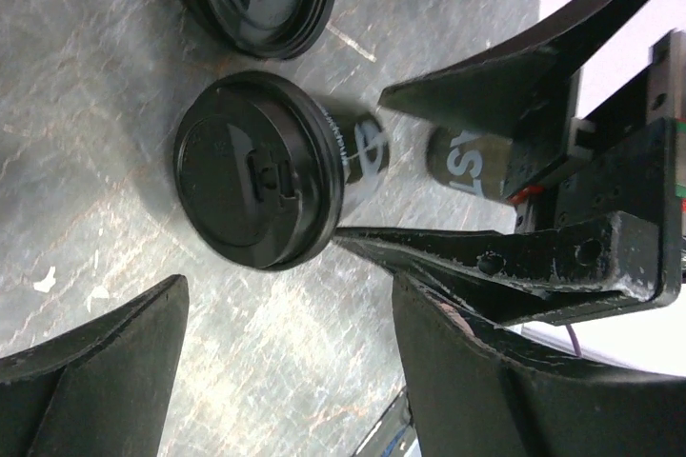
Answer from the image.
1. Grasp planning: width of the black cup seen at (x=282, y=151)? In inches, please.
The physical width of the black cup seen at (x=282, y=151) comes out to 3.5 in.
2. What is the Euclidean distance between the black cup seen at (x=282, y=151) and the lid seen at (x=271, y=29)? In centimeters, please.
Straight-line distance, the black cup seen at (x=282, y=151) to the lid seen at (x=271, y=29): 9.2 cm.
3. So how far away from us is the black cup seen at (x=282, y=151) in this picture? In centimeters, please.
The range from the camera to the black cup seen at (x=282, y=151) is 15.8 cm.
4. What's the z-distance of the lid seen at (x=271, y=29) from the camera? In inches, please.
In this image, the depth of the lid seen at (x=271, y=29) is roughly 8.3 in.
